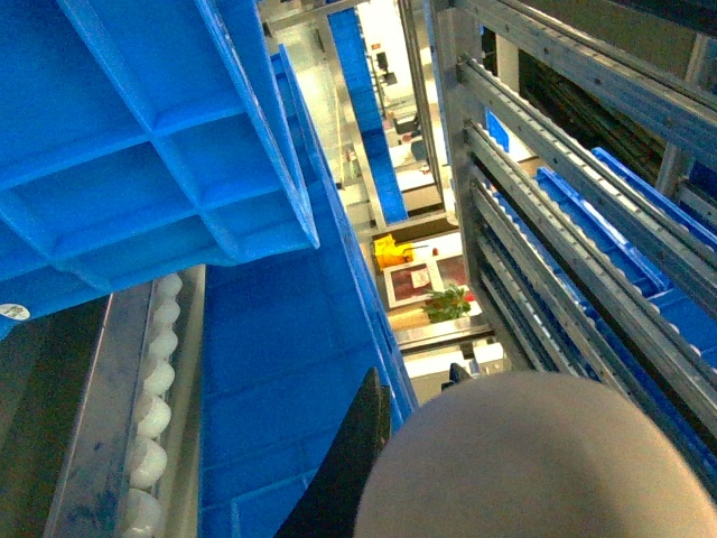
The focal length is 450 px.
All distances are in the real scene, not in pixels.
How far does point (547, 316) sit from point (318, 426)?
0.76m

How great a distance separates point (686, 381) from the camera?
0.54 m

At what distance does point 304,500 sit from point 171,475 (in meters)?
0.33

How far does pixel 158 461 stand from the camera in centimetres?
29.7

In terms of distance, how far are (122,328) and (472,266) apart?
1.13 metres

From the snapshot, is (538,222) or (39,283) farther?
(538,222)

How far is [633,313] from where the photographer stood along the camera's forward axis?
0.60m

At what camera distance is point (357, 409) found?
0.09m

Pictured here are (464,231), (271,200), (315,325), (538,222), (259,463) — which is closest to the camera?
(271,200)

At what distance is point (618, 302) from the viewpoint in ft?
2.04

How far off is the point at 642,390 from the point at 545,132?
42.4 cm

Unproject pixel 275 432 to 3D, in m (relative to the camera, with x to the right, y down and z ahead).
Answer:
(-0.070, 0.113, 0.335)

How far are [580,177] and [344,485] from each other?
0.61 m

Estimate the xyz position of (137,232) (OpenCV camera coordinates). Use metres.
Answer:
(-0.067, -0.014, 0.131)

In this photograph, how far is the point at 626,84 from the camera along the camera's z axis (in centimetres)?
44.0

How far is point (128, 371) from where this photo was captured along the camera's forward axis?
0.836 ft

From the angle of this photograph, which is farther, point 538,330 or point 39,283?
point 538,330

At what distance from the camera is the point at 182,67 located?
0.11 m

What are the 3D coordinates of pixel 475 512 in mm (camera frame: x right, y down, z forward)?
(14, 31, 60)

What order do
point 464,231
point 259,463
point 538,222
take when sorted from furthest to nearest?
point 464,231
point 538,222
point 259,463

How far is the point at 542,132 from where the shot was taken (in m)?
0.65

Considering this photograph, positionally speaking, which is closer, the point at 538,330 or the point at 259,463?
the point at 259,463

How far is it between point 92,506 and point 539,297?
37.09 inches
